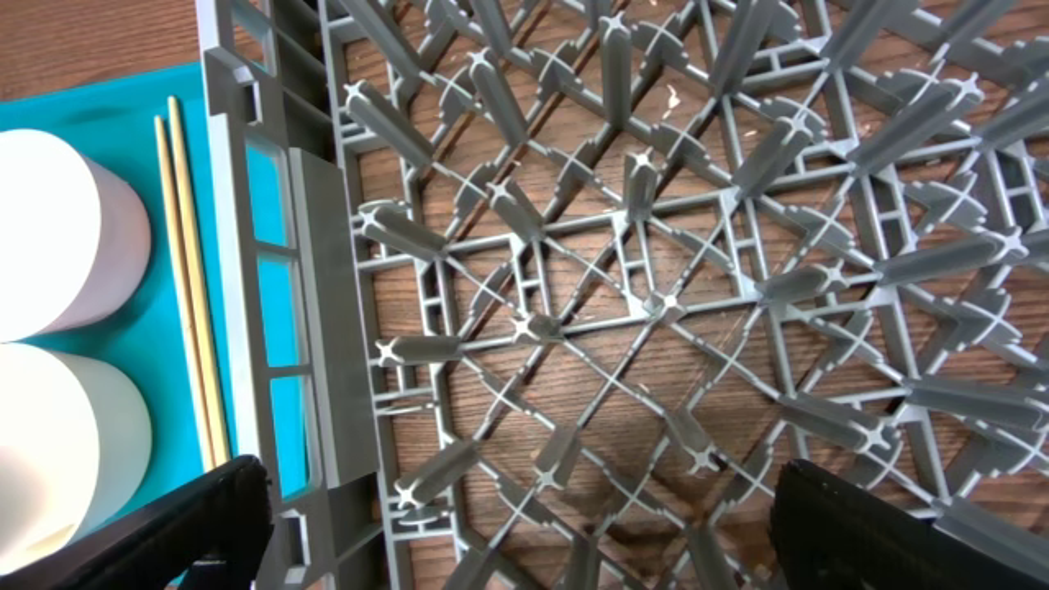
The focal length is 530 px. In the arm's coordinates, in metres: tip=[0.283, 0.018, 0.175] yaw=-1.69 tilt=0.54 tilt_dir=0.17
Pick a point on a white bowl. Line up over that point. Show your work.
White bowl: at (74, 222)
Going straight down, the gripper lands at: (579, 391)
Error right in the picture ≈ -0.299 m
Error up in the picture ≈ 0.094 m
Picture right, in the arm's axes = (cos(yaw), sin(yaw)) = (cos(-1.69), sin(-1.69)) = (-0.119, -0.993)
Picture up, in the arm's axes = (-sin(yaw), cos(yaw)) = (0.993, -0.119)
Move = error right · picture right + error up · picture up = -0.299 · (-0.119, -0.993) + 0.094 · (0.993, -0.119) = (0.129, 0.286) m
Goal = tip + move = (0.283, 0.018) + (0.129, 0.286) = (0.412, 0.304) m
Length of the move = √(0.129² + 0.286²) = 0.314 m
Lined up to begin with (within 0.02 m)? 0.314 ≥ 0.02, so no
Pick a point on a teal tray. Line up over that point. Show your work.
Teal tray: at (95, 115)
Going straight down, the gripper lands at: (579, 391)
Error right in the picture ≈ -0.319 m
Error up in the picture ≈ 0.171 m
Picture right, in the arm's axes = (cos(yaw), sin(yaw)) = (cos(-1.69), sin(-1.69)) = (-0.119, -0.993)
Picture up, in the arm's axes = (-sin(yaw), cos(yaw)) = (0.993, -0.119)
Move = error right · picture right + error up · picture up = -0.319 · (-0.119, -0.993) + 0.171 · (0.993, -0.119) = (0.208, 0.296) m
Goal = tip + move = (0.283, 0.018) + (0.208, 0.296) = (0.491, 0.314) m
Length of the move = √(0.208² + 0.296²) = 0.362 m
Lined up to begin with (within 0.02 m)? 0.362 ≥ 0.02, so no
